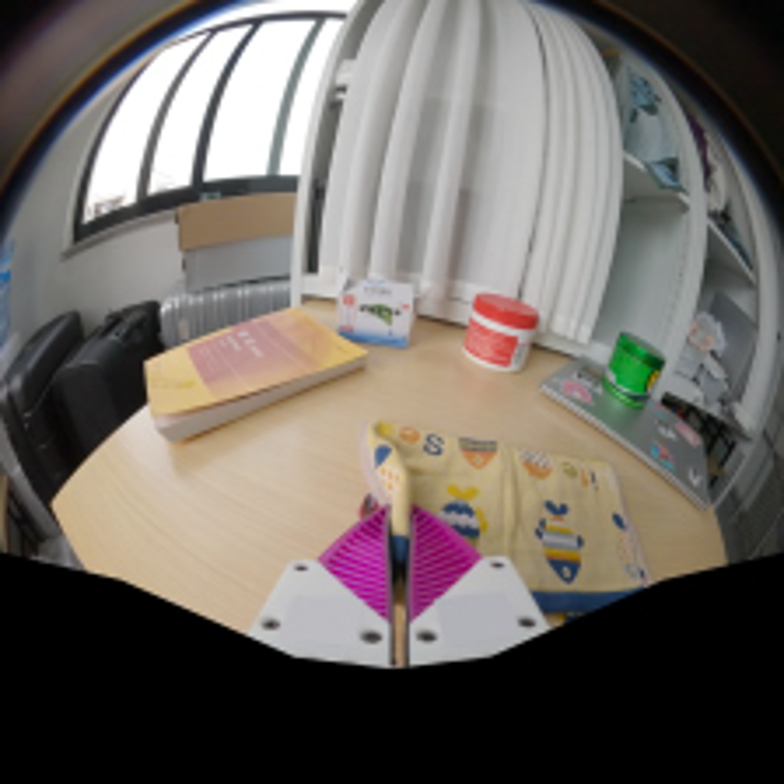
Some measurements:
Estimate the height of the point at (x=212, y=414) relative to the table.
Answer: 17 mm
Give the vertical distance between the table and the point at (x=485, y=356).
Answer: 19 mm
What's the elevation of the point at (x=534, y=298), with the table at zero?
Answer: 99 mm
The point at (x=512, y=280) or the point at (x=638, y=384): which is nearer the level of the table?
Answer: the point at (x=638, y=384)
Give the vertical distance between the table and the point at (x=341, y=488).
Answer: 0 mm
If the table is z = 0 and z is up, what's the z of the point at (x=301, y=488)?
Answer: 0 mm
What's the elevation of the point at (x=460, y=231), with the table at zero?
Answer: 175 mm
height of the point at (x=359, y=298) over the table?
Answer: 66 mm
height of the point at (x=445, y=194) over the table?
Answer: 229 mm
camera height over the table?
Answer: 180 mm
